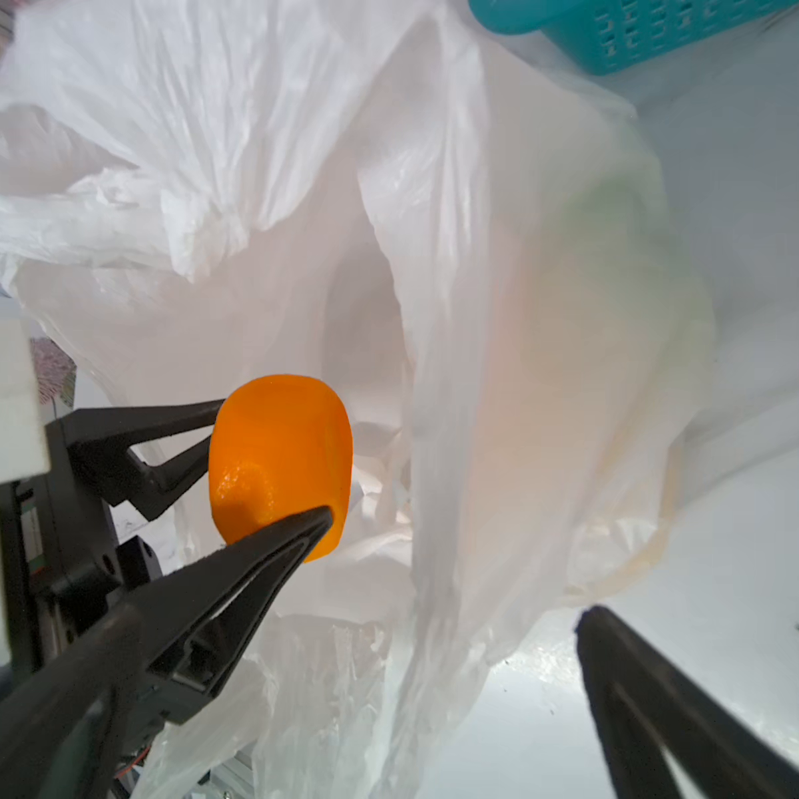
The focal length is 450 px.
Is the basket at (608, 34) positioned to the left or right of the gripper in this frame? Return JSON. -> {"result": "right"}
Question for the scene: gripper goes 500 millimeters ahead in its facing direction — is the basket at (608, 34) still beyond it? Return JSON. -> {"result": false}
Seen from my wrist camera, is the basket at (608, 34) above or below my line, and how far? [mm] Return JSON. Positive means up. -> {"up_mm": 130}
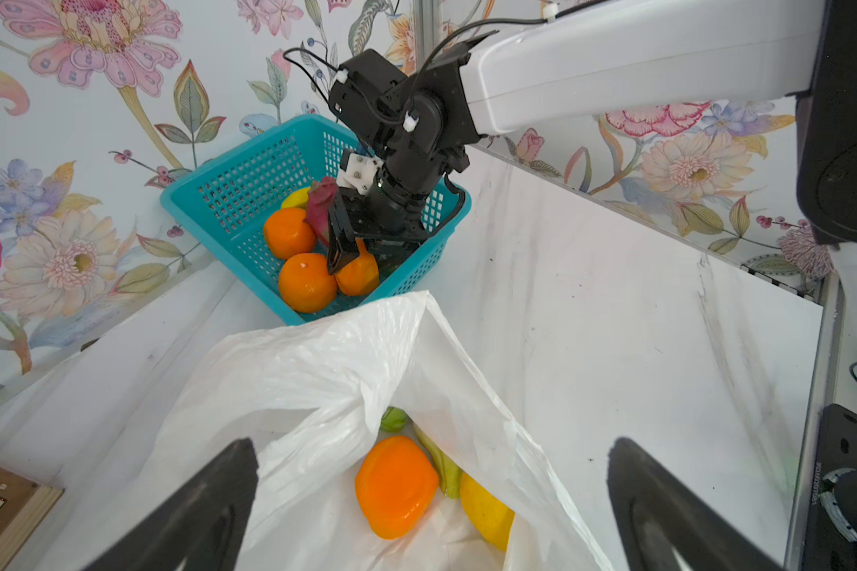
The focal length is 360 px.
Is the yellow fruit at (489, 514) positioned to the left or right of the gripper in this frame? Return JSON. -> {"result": "right"}
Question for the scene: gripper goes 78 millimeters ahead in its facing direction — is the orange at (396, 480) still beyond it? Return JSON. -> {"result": true}
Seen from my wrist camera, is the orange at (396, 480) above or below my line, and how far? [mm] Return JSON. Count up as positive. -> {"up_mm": -220}
